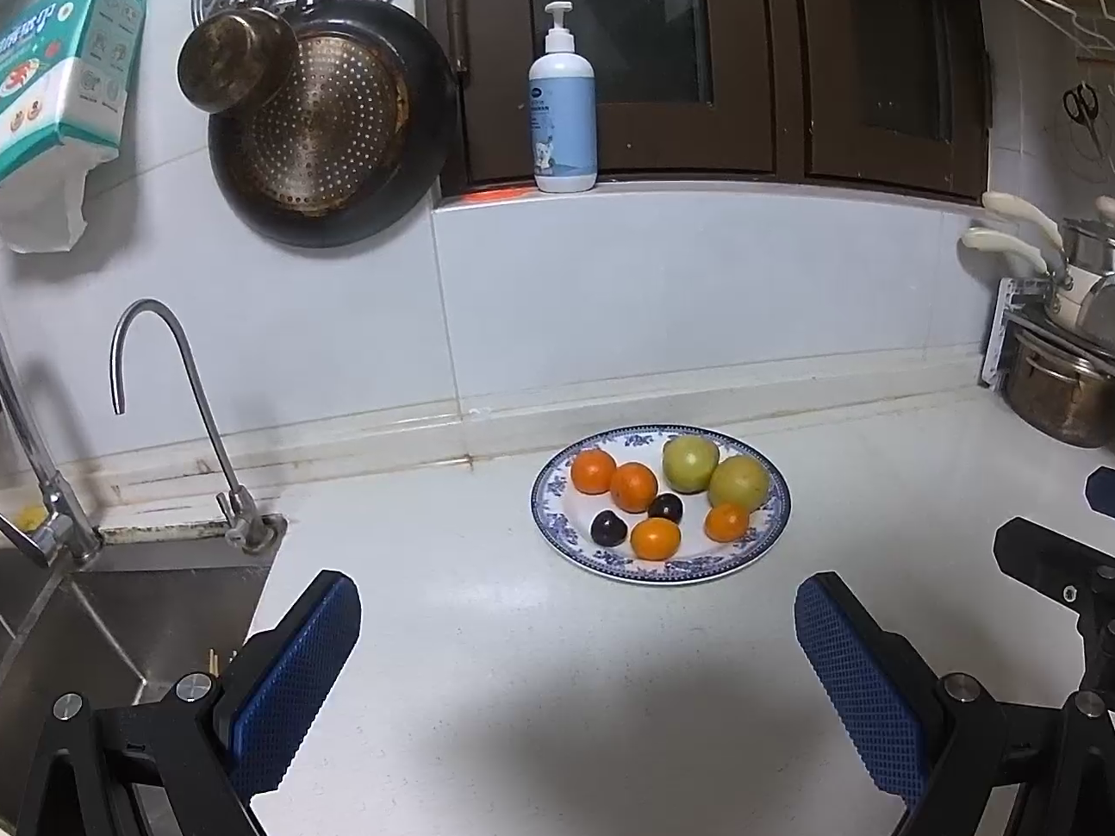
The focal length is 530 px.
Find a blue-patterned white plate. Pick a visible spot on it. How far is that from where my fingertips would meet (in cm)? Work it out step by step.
Where the fingertips would meet: pixel (576, 562), depth ≈ 13.1 cm
Blue-patterned white plate: pixel (562, 510), depth ≈ 43.5 cm
Ahead = object depth − fingertip depth = 43.5 − 13.1 = 30.4 cm
Right of the fingertips ≈ -1.2 cm
Down from the fingertips ≈ 3.6 cm
Total distance = √(ahead² + right² + down²) = √(30.4² + (-1.2)² + 3.6²) = 30.6 cm
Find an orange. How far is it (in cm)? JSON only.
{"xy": [633, 483], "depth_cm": 41.9}
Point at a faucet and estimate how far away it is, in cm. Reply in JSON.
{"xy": [250, 533], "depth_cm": 42.6}
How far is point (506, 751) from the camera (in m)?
0.26
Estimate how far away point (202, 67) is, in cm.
24.3
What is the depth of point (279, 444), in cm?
49.1
